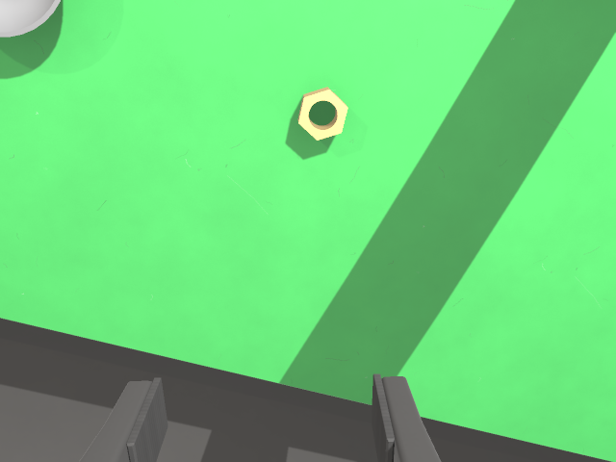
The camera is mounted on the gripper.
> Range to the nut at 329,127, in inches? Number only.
14.7
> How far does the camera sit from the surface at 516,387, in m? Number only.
0.484
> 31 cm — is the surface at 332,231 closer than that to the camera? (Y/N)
N
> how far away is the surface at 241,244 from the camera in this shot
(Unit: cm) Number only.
42.0
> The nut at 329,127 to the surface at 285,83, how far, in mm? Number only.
46
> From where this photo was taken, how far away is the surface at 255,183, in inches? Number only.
15.8
